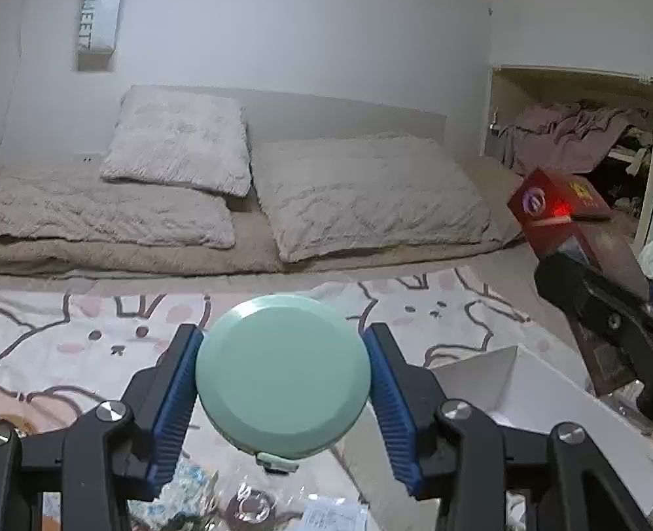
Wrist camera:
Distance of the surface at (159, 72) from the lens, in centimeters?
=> 102.6 centimeters.
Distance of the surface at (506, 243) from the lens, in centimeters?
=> 115.3 centimeters.
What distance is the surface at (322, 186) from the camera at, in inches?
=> 39.9 inches.
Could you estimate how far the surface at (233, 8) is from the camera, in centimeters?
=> 102.2 centimeters.
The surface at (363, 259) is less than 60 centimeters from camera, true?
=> No.
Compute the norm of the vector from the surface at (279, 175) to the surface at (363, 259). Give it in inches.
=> 12.8 inches.
